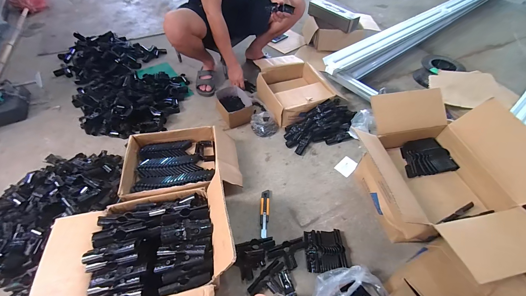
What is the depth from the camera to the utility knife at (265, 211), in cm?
86.4
